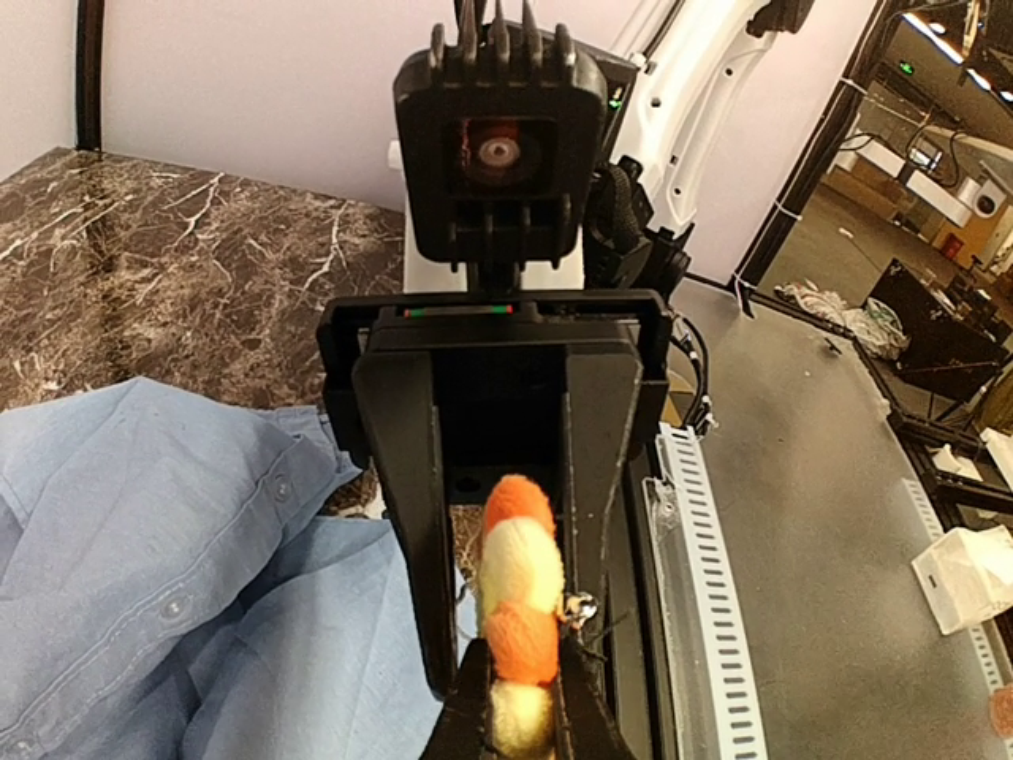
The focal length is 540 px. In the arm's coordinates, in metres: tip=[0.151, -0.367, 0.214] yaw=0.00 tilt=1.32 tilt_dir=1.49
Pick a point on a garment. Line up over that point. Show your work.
Garment: pixel (192, 618)
Spot straight below the gripper: (511, 665)
Error right in the image: about -0.097 m
Error up in the image: about 0.039 m
Image right, in the arm's axes = (cos(yaw), sin(yaw)) = (cos(0.00), sin(0.00)) = (1.000, 0.000)
Image up, in the arm's axes = (-sin(yaw), cos(yaw)) = (0.000, 1.000)
Move = error right * image right + error up * image up = -0.097 * (1.000, 0.000) + 0.039 * (0.000, 1.000) = (-0.097, 0.039) m
Target = tip + move = (0.151, -0.367) + (-0.097, 0.039) = (0.054, -0.328) m
Length of the move = sqrt((-0.097)^2 + 0.039^2) = 0.105 m
Lined up to begin with (within 0.02 m)? 0.105 >= 0.02, so no
